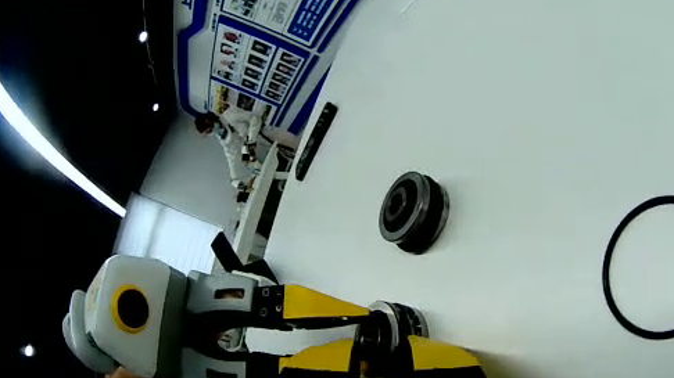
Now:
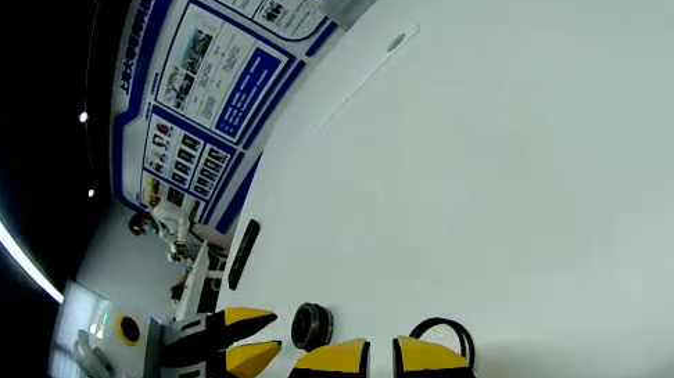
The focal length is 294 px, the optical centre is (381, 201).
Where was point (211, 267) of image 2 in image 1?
[279, 169]
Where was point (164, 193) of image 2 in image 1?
[233, 99]
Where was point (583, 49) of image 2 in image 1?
out of view
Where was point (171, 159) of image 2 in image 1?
[240, 66]
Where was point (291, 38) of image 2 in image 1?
out of view
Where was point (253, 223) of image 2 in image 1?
[328, 106]
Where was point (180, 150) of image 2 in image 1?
[251, 56]
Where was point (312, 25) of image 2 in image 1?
out of view
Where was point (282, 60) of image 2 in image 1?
out of view
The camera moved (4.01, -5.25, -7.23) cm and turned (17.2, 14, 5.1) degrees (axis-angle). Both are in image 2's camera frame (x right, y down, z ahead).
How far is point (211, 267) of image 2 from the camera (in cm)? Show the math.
In image 1: (279, 169)
Lens distortion: too large to triangulate
Depth ≈ 183.6 cm
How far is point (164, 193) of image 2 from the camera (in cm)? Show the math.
In image 1: (233, 99)
Lens distortion: too large to triangulate
Depth ≈ 291.6 cm
